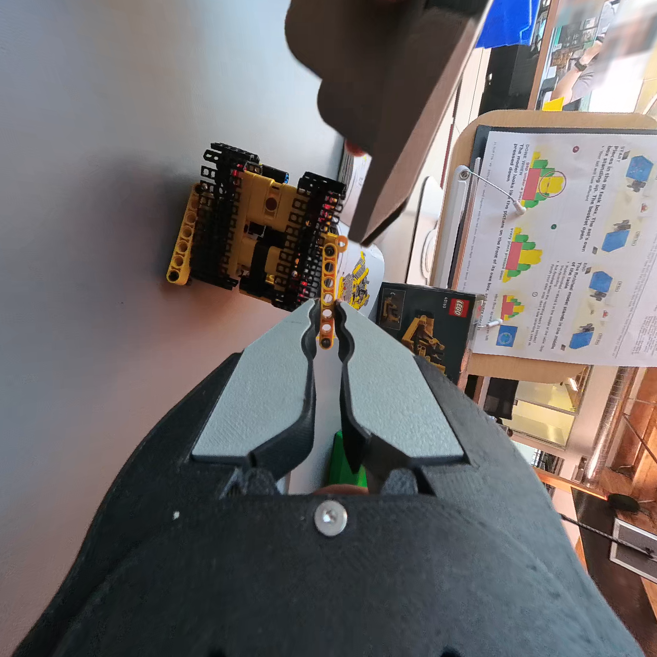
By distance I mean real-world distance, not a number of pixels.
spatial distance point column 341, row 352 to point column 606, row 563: 252 inches
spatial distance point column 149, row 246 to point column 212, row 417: 5 inches
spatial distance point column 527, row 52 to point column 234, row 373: 88 inches
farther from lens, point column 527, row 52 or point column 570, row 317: point column 527, row 52
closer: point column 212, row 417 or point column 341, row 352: point column 212, row 417
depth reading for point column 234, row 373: 3 inches
